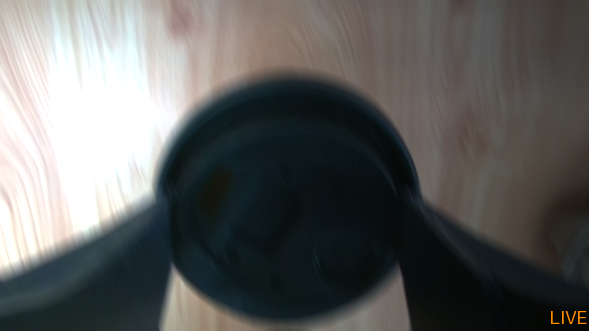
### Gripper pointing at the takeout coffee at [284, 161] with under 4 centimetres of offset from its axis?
Yep.

